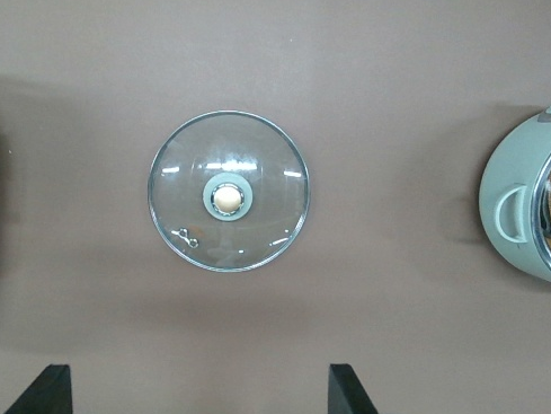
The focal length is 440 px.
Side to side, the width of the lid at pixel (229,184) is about 0.238 m.
